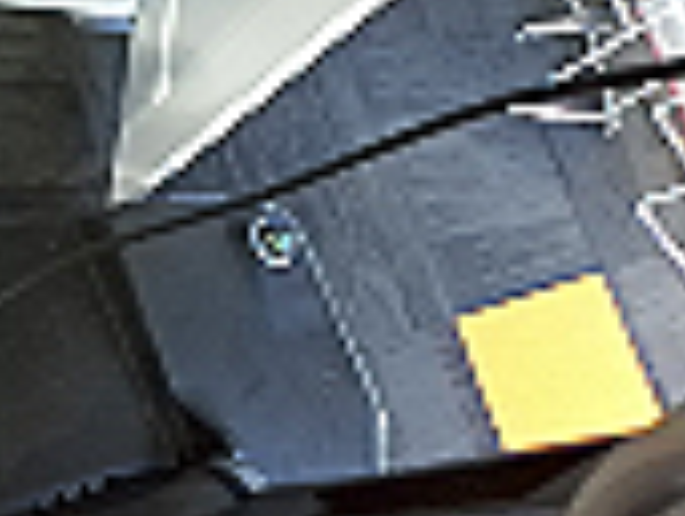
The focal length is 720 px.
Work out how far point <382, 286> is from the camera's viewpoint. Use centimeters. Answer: 132.7 cm, roughly.
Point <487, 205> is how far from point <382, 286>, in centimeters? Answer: My estimate is 43.3 cm.
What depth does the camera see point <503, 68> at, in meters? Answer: 1.903 m from the camera.
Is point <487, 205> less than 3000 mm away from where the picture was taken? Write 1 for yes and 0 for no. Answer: 1
